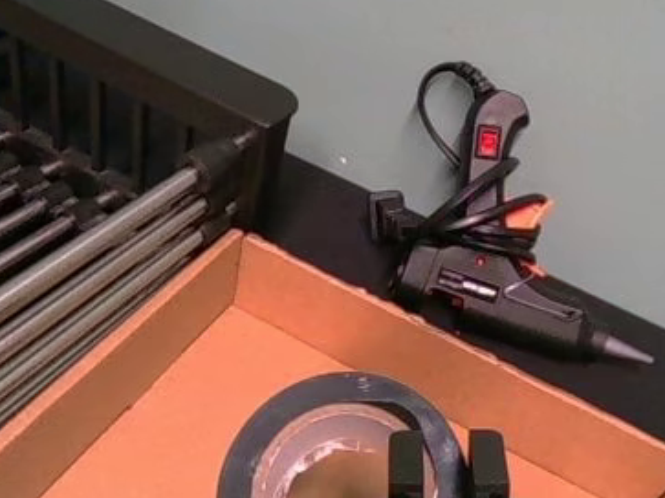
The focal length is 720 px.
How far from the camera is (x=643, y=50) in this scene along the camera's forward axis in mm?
293

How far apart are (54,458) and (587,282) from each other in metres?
0.260

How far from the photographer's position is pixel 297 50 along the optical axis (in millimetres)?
380

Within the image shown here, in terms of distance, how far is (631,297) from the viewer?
35.9 centimetres

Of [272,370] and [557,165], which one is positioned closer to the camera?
[272,370]

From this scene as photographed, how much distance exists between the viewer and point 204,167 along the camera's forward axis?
0.258 meters

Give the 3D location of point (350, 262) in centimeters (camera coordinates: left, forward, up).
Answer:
(-1.0, 35.6, -0.7)

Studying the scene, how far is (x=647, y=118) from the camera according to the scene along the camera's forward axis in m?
0.307

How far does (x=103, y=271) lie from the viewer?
0.771ft

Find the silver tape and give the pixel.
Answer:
(306, 460)

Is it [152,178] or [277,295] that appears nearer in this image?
[277,295]

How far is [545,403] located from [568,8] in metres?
0.168

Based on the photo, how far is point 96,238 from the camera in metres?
0.224

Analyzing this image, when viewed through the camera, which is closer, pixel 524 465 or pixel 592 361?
pixel 524 465

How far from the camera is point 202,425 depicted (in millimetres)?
271

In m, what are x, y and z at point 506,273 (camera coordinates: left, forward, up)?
(-0.079, 0.321, -0.011)

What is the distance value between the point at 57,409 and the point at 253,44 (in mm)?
233

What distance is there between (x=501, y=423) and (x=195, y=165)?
15.1 centimetres
